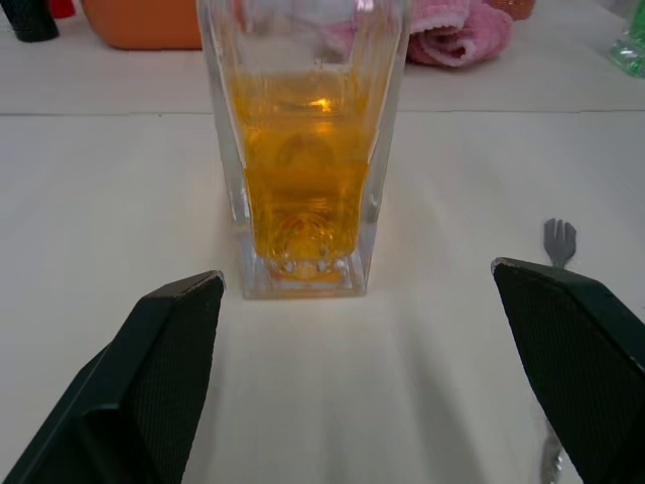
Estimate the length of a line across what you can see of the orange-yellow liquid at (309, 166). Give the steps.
Actual size ≈ 4.3 cm
Edge pixels: (245, 171), (367, 162)
Size in pixels = sqrt((367 - 245)^2 + (171 - 162)^2) = 122 px
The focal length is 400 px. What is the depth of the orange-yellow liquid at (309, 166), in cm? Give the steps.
Depth = focal length * actual size / size in pixels = 400 * 4.3 / 122 = 14.1 cm
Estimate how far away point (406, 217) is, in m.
0.20
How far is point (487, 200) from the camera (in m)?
0.22
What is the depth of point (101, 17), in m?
0.35
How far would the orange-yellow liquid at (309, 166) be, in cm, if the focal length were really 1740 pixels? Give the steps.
Depth = focal length * actual size / size in pixels = 1740 * 4.3 / 122 = 61.3 cm
